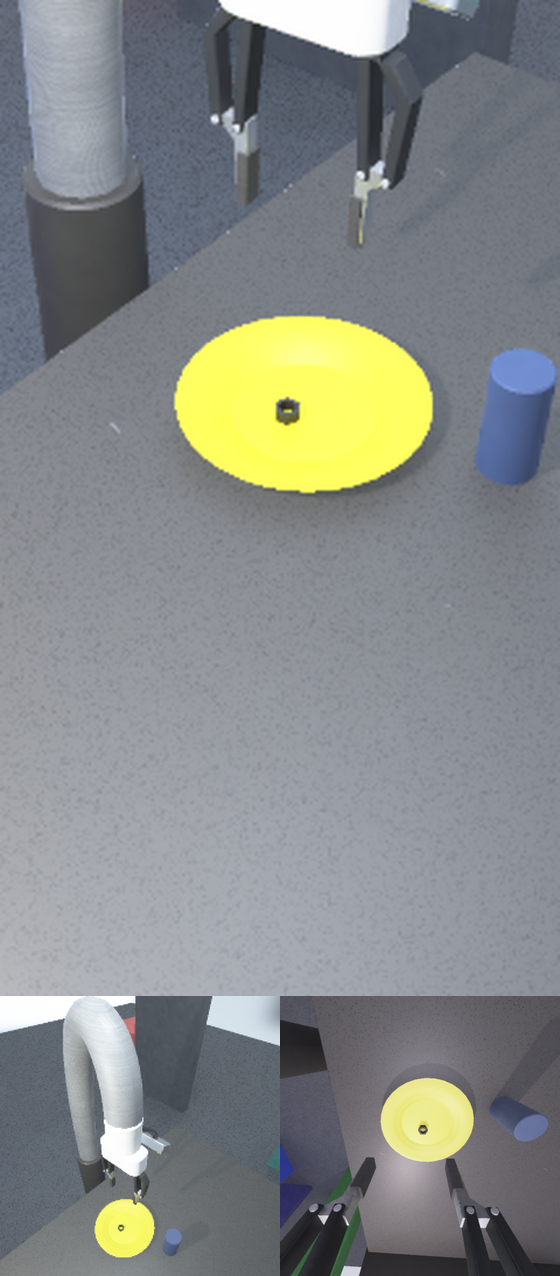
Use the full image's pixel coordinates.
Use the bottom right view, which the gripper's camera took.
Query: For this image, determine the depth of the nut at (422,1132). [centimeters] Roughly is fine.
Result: 26 centimeters
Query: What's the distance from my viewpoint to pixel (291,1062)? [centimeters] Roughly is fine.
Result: 23 centimeters
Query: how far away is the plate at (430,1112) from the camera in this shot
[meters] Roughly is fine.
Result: 0.24 meters
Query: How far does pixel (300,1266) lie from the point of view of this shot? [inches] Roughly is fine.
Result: 34 inches
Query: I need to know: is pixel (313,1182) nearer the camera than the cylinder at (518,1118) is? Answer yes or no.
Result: no
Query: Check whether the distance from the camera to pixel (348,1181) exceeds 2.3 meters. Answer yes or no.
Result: no
